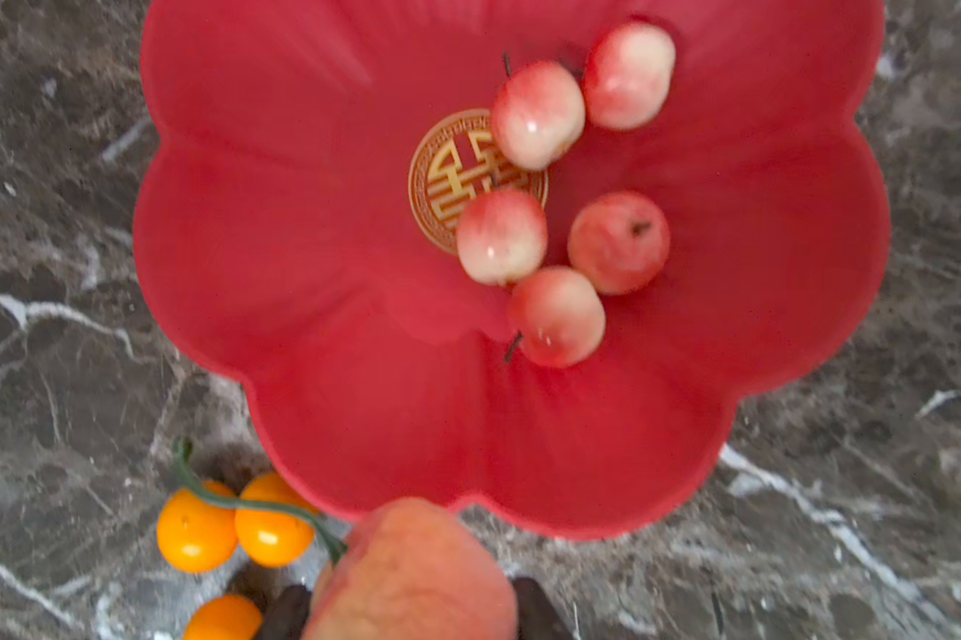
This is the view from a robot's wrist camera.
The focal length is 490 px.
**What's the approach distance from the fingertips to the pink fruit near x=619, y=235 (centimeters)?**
10.9 centimeters

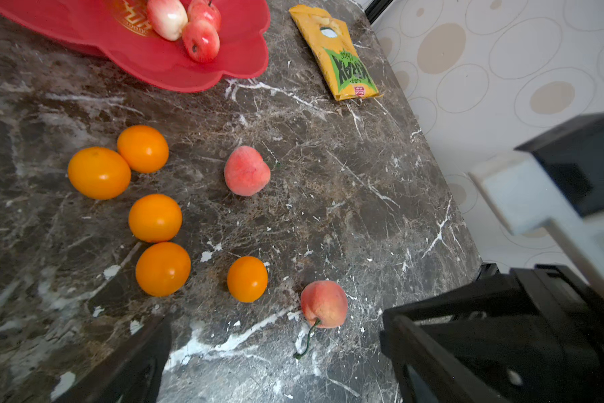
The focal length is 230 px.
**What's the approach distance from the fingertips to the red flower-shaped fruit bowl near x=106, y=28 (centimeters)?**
18.3 centimeters

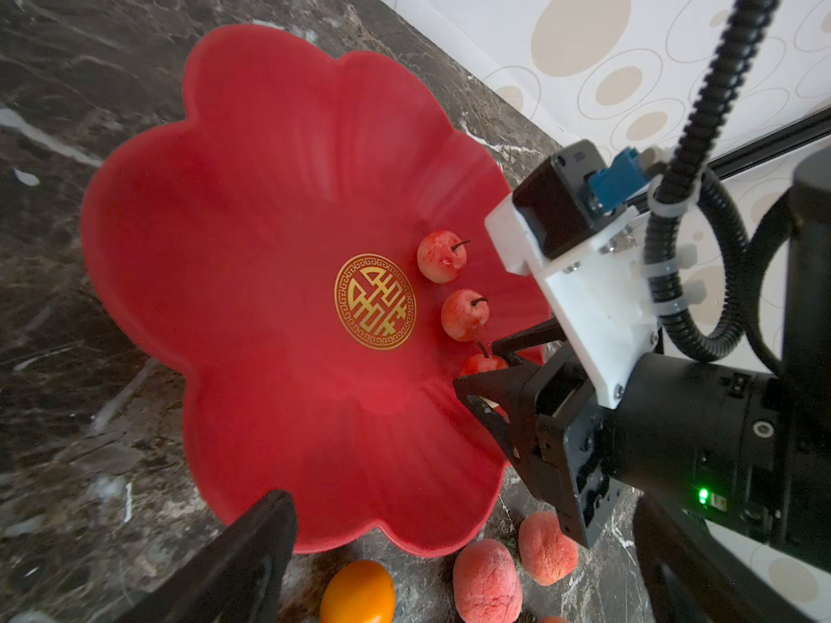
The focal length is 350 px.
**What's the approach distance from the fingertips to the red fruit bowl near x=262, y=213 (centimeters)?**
11.9 centimeters

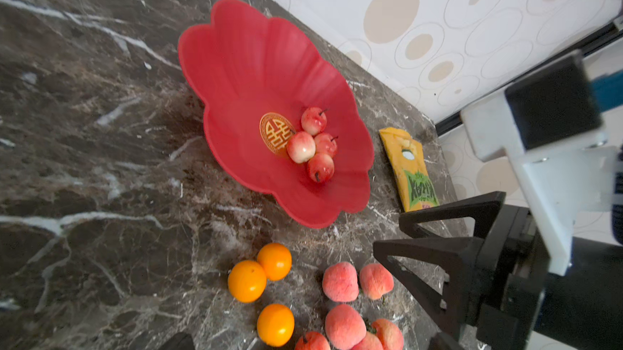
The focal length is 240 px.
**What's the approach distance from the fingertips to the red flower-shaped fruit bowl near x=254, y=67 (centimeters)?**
27.9 centimeters

